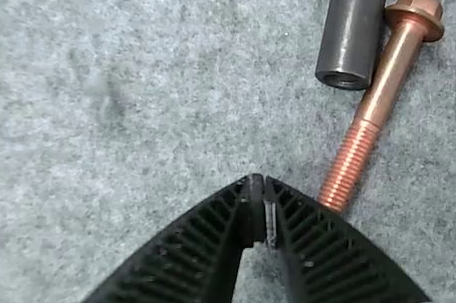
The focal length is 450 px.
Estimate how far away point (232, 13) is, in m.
0.155
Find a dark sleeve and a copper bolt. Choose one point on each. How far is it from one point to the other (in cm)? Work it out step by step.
Dark sleeve: pixel (353, 29), depth ≈ 13.8 cm
Copper bolt: pixel (385, 97), depth ≈ 14.4 cm
Difference across the image ≈ 2.3 cm
Depth difference = 14.4 − 13.8 = 0.6 cm
Distance = √(difference across the image² + depth difference²) = √(2.3² + 0.6²) = 2.4 cm
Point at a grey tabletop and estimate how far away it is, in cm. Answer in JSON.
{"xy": [102, 57], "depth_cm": 14.9}
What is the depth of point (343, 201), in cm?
14.0
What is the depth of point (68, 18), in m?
0.150
